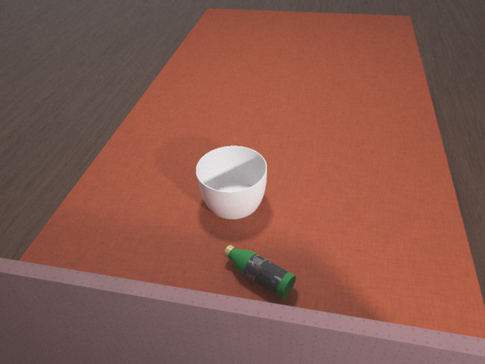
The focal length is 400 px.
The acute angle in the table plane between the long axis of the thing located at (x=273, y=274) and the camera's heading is 51°.
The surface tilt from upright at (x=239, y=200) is 3°.
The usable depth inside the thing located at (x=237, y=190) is 4.5 in.
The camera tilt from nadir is 48°.
